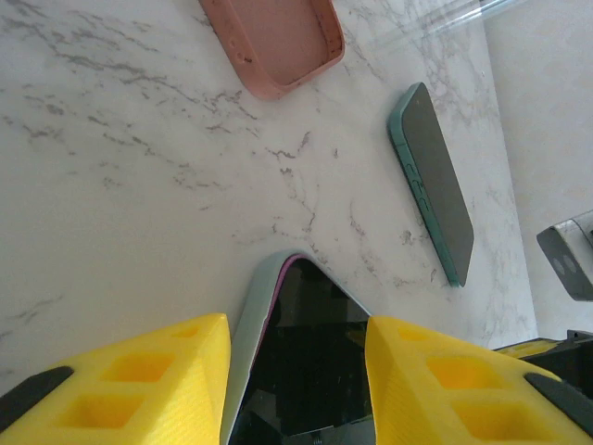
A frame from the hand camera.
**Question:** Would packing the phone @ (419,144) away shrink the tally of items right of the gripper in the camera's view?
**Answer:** yes

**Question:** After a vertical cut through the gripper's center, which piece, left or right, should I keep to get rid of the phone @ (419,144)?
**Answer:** left

